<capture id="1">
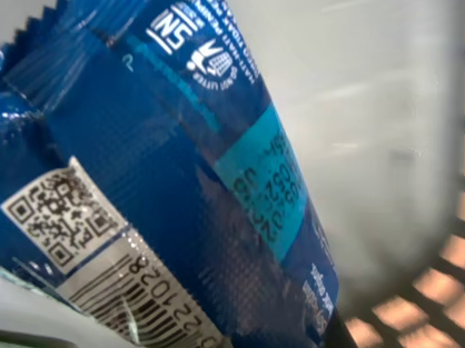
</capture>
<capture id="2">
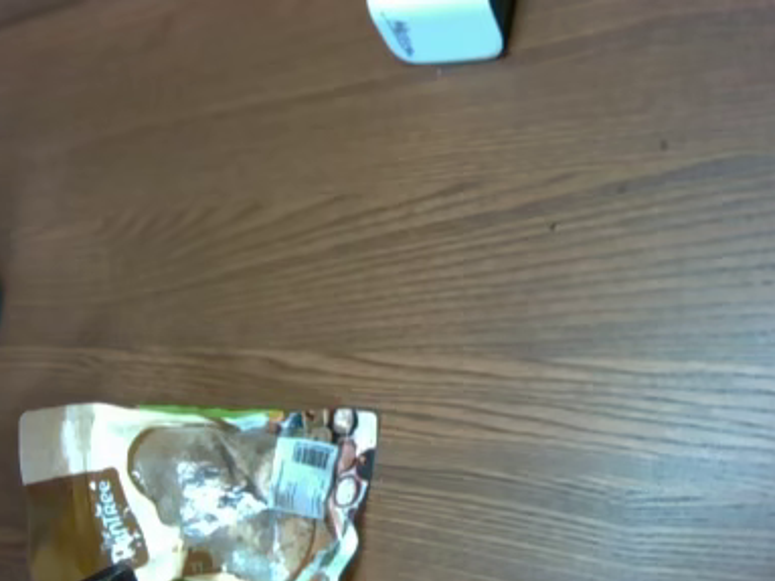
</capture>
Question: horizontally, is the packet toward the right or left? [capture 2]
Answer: Left

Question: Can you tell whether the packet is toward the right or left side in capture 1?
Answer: Left

